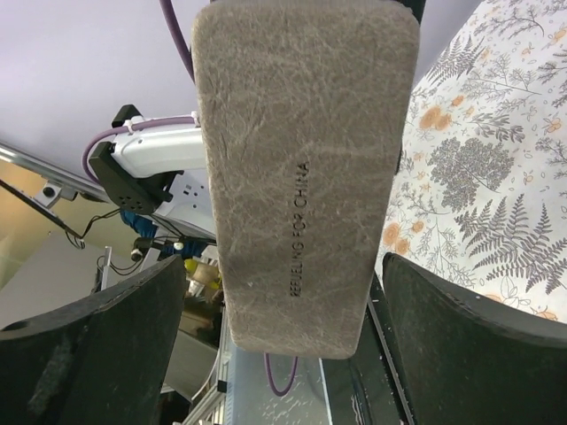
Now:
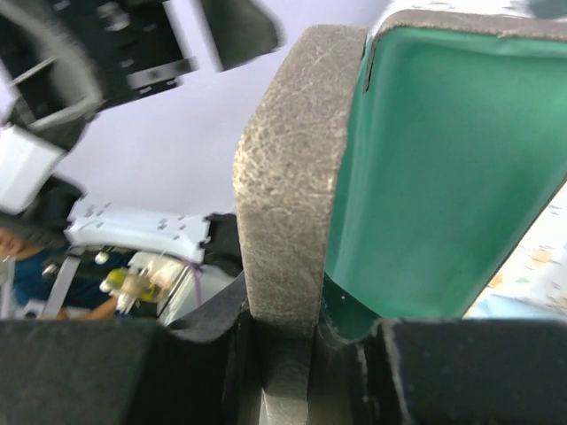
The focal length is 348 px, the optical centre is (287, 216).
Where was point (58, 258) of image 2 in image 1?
[144, 243]
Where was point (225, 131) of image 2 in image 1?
hidden
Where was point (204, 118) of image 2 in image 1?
hidden
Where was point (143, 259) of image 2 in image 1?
[212, 252]
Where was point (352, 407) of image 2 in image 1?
on the gripper
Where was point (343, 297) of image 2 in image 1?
on the gripper
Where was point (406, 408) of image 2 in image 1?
on the gripper
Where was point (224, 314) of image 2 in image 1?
on the gripper
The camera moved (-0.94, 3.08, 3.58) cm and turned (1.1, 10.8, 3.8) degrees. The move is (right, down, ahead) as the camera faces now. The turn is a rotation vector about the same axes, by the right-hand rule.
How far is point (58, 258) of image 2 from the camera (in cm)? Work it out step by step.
Match in image 1: (144, 243)
Lens distortion: small
With the camera's turn undone = (144, 243) rotated by (-1.1, -10.8, -3.8) degrees = (62, 266)
Disparity in y = 266 - 258 = 8 px, too small to triangulate
Depth ~ 80.4 cm
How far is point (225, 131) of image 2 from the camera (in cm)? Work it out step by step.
Match in image 1: hidden, so can't triangulate
Depth ~ 78.8 cm
